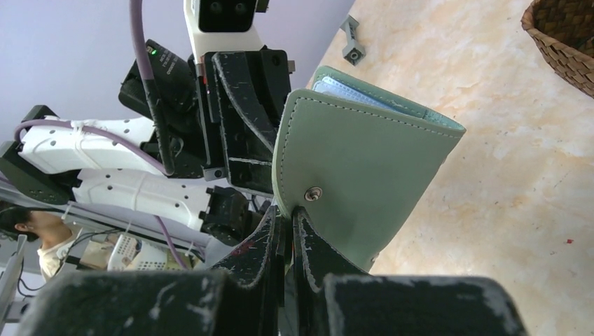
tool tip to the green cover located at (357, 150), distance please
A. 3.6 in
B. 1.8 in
B. 1.8 in

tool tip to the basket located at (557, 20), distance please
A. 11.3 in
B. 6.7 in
A. 11.3 in

